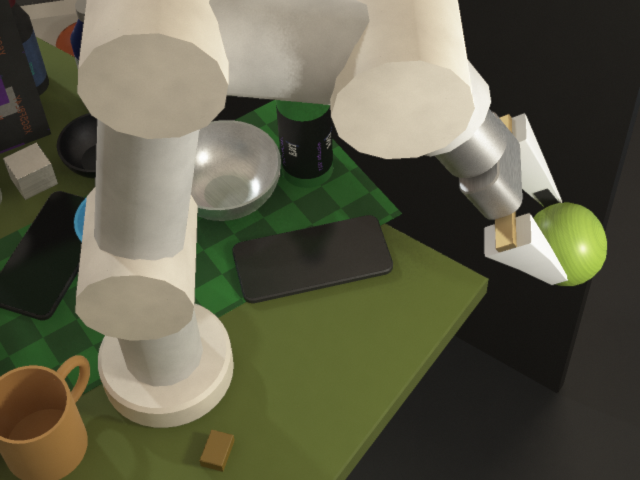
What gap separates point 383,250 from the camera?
3.962 feet

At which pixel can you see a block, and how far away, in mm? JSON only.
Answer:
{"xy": [30, 171], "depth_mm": 1254}

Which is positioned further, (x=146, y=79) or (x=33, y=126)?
(x=33, y=126)

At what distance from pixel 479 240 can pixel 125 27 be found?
108.5cm

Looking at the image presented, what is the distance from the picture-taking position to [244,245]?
121.7 cm

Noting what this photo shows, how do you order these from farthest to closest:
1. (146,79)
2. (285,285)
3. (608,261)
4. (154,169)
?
(608,261) → (285,285) → (154,169) → (146,79)

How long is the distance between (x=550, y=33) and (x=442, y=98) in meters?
0.62

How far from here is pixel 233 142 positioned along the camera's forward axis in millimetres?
1280

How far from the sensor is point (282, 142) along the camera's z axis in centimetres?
123.2

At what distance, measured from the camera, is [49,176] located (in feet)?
4.17

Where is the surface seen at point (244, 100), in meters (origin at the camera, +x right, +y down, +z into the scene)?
(-0.121, -0.224, 1.862)

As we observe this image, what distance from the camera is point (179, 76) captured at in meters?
0.74

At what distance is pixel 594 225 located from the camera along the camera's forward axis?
97.0cm

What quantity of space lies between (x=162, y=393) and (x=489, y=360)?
0.96 meters

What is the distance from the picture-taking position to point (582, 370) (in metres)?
1.92

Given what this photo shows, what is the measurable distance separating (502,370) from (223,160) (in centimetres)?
82.1

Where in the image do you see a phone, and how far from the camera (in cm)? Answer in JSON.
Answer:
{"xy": [43, 260], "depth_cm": 121.4}

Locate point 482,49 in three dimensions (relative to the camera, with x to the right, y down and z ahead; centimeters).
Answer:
(20.2, -23.7, 144.4)

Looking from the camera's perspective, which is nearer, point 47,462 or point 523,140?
point 523,140
